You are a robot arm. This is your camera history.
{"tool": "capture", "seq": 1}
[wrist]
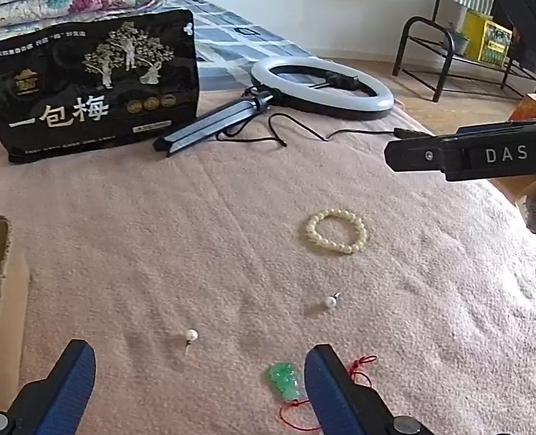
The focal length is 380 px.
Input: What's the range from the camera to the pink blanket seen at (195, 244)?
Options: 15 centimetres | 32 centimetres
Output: 32 centimetres
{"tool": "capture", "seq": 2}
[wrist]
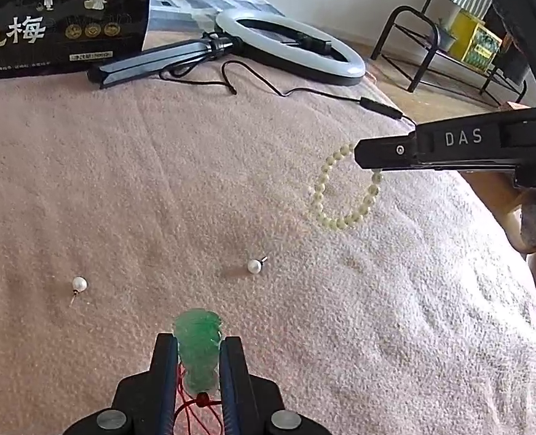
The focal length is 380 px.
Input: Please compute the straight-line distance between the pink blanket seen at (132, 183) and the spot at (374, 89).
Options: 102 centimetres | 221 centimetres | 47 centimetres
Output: 47 centimetres
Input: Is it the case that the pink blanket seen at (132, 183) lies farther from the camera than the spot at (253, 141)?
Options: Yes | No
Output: No
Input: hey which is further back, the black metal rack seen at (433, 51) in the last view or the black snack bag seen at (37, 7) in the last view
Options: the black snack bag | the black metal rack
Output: the black metal rack
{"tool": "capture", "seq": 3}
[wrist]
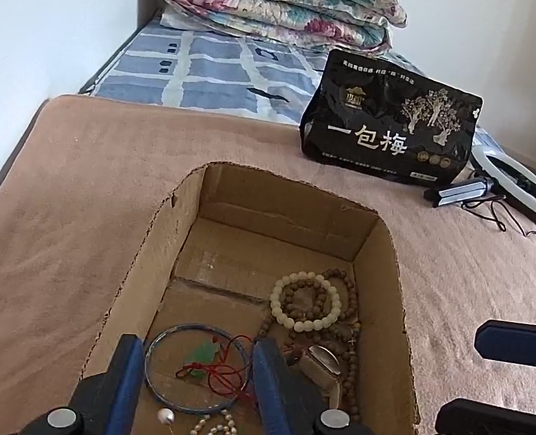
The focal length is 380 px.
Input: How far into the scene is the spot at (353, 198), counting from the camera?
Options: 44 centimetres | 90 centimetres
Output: 44 centimetres
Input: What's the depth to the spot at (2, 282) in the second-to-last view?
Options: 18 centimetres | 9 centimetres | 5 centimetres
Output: 18 centimetres
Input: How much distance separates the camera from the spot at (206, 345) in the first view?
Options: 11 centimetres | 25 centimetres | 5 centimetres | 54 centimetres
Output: 25 centimetres
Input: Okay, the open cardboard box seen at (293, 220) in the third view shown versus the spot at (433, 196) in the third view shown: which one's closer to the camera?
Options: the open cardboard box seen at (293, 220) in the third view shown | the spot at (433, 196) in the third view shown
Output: the open cardboard box seen at (293, 220) in the third view shown
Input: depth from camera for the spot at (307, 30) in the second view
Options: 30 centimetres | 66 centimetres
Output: 66 centimetres
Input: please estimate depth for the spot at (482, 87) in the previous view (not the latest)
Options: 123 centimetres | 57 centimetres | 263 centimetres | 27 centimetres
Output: 263 centimetres
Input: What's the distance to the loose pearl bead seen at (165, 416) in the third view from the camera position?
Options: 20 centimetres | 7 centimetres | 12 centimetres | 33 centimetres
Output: 20 centimetres
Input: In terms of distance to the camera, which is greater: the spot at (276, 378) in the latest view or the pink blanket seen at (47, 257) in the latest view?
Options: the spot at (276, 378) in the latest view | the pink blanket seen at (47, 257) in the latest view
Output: the pink blanket seen at (47, 257) in the latest view
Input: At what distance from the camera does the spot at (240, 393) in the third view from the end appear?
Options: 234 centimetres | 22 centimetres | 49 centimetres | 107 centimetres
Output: 22 centimetres
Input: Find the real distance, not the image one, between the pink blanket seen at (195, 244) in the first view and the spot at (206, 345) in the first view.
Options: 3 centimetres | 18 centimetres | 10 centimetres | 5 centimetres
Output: 10 centimetres
